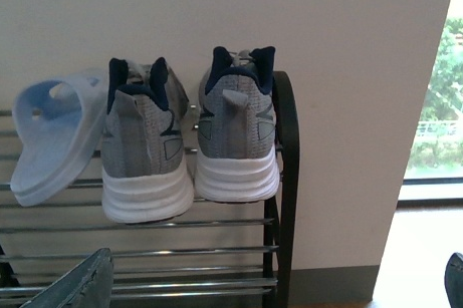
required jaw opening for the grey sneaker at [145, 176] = 0.067 m.
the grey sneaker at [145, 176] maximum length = 0.140 m.
